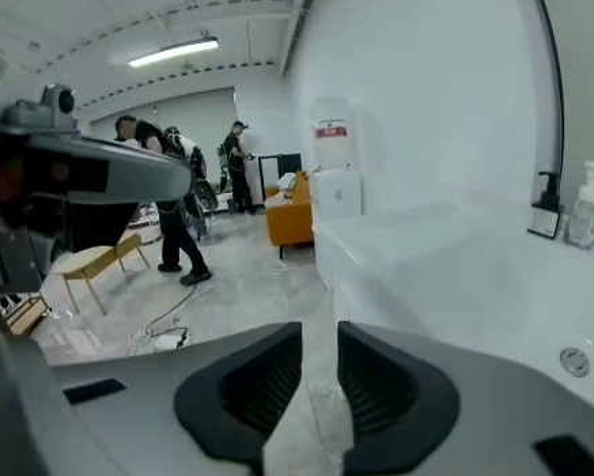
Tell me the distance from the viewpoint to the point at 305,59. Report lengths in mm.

around 2084mm

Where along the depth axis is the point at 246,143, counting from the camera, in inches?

around 148.7in

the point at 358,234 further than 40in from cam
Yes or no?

no

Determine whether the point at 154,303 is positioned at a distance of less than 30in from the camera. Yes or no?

no

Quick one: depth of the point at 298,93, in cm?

around 275.9cm

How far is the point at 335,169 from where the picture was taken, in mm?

around 1309mm

